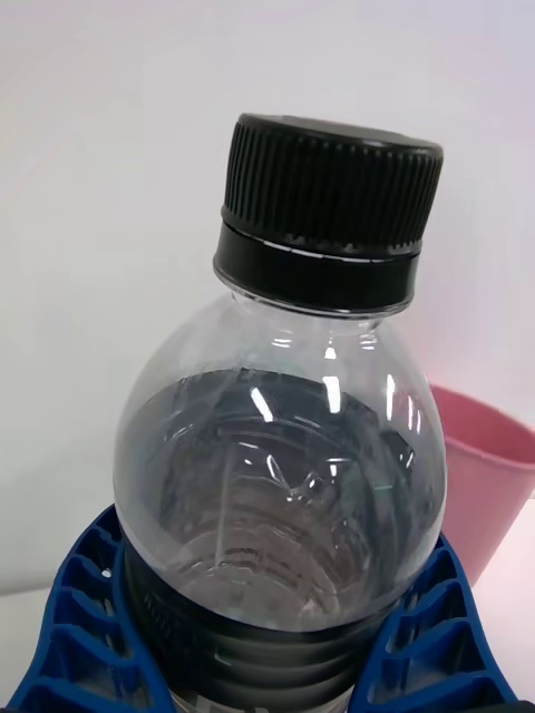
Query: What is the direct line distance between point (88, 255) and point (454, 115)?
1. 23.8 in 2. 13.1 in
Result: 2.
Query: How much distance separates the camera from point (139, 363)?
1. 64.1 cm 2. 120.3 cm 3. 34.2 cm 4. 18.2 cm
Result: 3.
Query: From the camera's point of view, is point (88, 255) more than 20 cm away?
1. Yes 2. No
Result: 1.
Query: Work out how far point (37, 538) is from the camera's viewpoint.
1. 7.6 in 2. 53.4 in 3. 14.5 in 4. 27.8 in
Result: 3.
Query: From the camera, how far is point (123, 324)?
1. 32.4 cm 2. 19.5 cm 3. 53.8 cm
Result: 1.
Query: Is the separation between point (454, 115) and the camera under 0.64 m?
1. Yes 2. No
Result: 1.
